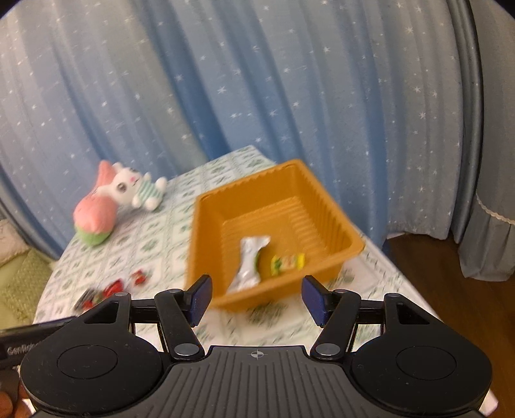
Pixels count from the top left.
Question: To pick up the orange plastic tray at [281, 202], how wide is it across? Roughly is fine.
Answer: Around 21 centimeters.

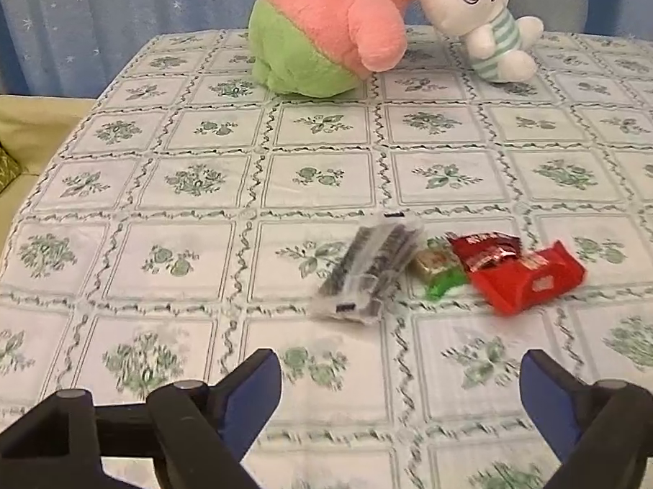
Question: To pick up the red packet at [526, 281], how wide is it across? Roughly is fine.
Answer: Around 3 centimeters.

